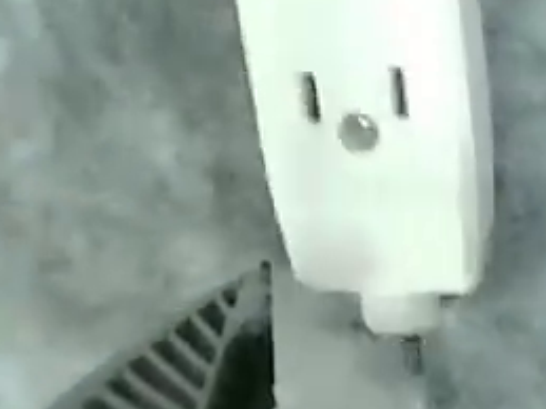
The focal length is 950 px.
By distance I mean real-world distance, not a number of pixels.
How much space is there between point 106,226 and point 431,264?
6.0cm

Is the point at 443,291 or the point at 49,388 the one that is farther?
the point at 49,388

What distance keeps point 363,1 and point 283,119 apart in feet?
0.07

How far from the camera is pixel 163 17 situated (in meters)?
0.15

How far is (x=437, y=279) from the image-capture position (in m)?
0.13

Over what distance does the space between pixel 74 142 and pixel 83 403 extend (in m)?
0.07

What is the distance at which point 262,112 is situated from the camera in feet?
0.42

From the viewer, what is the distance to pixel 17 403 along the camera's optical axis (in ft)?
0.59

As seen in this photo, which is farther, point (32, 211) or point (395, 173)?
point (32, 211)

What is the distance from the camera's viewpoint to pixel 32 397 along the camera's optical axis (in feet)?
0.59

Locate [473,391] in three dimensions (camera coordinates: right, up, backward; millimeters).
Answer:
(32, -29, -150)

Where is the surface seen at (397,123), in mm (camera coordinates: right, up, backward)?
(16, 10, -122)

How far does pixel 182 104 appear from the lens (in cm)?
15.1

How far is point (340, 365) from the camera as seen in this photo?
0.16 meters

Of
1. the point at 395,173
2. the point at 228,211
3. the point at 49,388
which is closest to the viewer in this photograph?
the point at 395,173

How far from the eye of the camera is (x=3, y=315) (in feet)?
0.57
